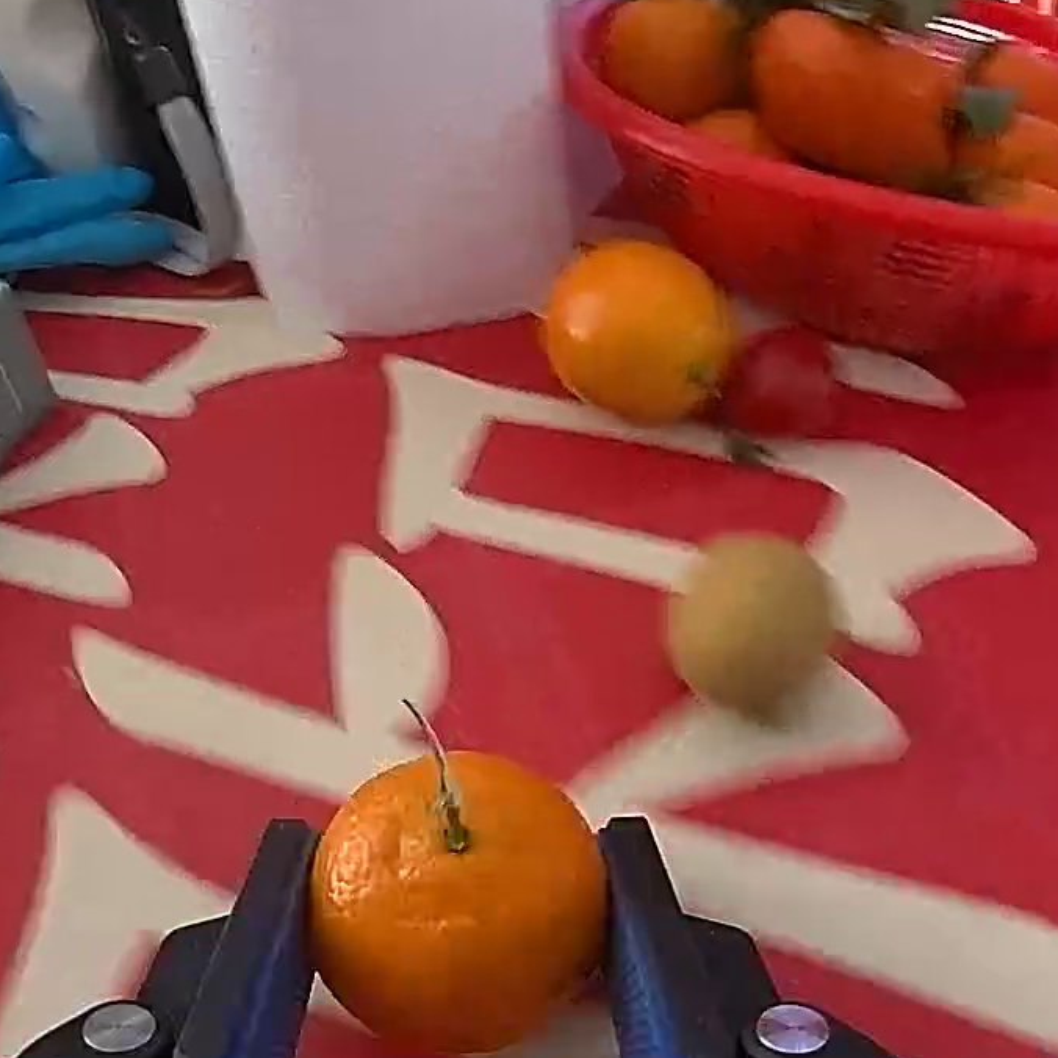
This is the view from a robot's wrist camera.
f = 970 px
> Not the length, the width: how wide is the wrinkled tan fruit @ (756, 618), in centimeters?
2.2 centimeters.
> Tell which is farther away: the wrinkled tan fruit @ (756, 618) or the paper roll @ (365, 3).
The paper roll.
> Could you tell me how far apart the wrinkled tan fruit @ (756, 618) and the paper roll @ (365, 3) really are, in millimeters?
128 millimeters.
